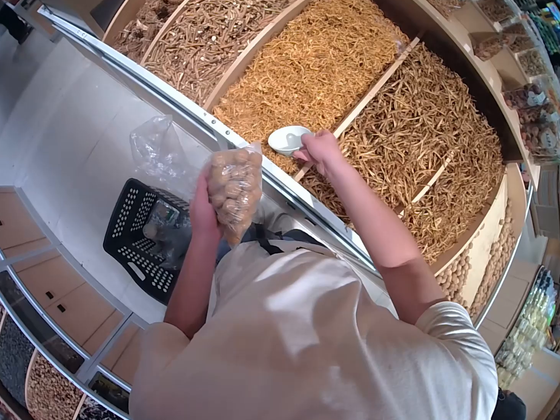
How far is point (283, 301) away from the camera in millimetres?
311

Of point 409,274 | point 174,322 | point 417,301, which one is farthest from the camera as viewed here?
point 174,322

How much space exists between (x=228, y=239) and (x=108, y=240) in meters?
0.777

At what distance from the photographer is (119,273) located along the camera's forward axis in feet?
4.200

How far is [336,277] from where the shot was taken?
367 mm

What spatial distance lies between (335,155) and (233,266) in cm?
33.8

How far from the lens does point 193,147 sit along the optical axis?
1.502m

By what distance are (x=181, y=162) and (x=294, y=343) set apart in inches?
14.49

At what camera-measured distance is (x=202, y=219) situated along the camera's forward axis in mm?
427

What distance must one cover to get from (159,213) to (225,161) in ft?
3.326

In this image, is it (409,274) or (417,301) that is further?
(409,274)

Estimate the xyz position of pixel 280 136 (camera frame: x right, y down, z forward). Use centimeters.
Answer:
(0.1, -19.1, 59.6)

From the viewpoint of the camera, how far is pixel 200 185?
433 mm

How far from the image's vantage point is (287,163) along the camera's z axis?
25.46 inches

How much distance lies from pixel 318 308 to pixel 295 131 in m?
0.457

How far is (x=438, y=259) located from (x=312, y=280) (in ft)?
2.063

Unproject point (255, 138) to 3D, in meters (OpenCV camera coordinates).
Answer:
(-0.066, -0.193, 0.617)

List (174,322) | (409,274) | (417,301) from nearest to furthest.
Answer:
(417,301) → (409,274) → (174,322)

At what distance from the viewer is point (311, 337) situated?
0.262 metres

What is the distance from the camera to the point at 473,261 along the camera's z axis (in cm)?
75.3

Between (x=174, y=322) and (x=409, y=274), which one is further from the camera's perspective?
(x=174, y=322)

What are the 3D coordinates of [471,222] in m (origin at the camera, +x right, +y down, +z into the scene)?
(0.673, 0.033, 0.624)

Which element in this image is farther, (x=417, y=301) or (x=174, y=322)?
(x=174, y=322)
